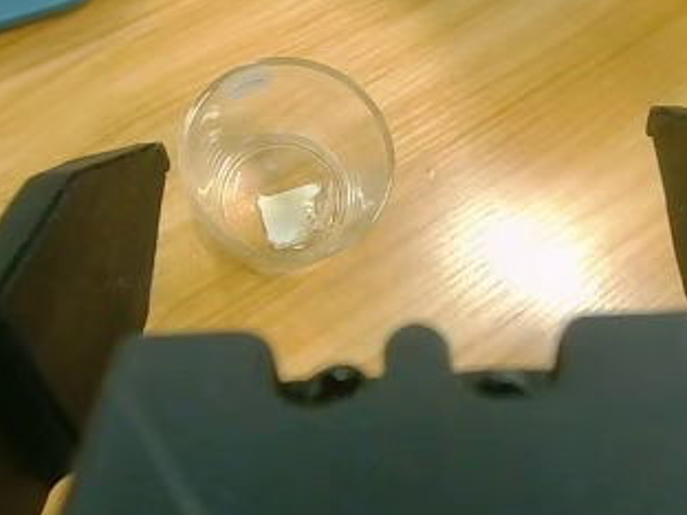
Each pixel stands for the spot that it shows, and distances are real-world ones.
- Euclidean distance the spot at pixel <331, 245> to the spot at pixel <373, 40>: 0.10 metres
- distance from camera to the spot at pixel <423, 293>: 0.31 metres
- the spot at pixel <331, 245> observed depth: 0.30 metres
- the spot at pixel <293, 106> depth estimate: 0.31 metres
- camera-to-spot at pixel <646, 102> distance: 0.33 metres
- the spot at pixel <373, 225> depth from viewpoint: 0.31 metres
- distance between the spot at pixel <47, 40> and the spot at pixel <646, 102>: 0.30 metres
